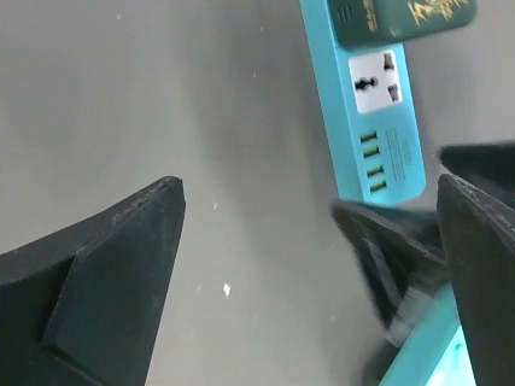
1. The gripper should line up with the teal socket @ [378, 127]; which way should it move sideways?
Right.
2. Does the gripper undershoot the teal socket @ [378, 127] with its fingertips when it advances 5.3 inches in its pointing direction?
No.
